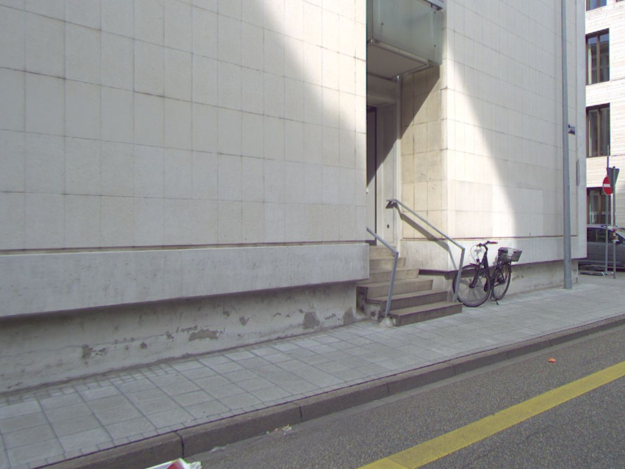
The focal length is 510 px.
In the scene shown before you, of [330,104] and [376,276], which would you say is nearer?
[330,104]

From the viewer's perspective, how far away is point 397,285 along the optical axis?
313 inches

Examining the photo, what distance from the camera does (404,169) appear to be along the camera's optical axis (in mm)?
9345

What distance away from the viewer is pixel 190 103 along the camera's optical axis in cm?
562

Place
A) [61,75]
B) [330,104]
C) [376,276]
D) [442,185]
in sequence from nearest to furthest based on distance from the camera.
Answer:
1. [61,75]
2. [330,104]
3. [376,276]
4. [442,185]

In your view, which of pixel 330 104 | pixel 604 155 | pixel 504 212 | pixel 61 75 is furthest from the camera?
pixel 604 155

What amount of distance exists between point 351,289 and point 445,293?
193cm

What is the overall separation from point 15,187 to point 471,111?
7.14m

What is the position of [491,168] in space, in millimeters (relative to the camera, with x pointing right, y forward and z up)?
(3390, 9402, 1195)

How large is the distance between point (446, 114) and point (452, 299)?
9.95 ft

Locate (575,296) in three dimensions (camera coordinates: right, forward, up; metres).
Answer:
(5.20, 9.69, -1.18)

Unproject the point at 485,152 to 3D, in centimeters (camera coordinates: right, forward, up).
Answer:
(324, 929, 147)

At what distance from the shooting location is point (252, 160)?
6136mm

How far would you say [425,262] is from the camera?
894 centimetres

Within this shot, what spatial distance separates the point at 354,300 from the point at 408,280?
48.4 inches

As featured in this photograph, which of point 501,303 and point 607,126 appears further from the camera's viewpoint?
point 607,126

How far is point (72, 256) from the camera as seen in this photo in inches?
194

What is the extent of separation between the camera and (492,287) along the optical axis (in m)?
9.56

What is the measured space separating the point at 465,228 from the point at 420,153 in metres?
1.53

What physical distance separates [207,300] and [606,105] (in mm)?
26782

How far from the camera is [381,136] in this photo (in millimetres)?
9670

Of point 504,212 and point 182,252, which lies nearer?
point 182,252

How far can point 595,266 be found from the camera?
51.3ft
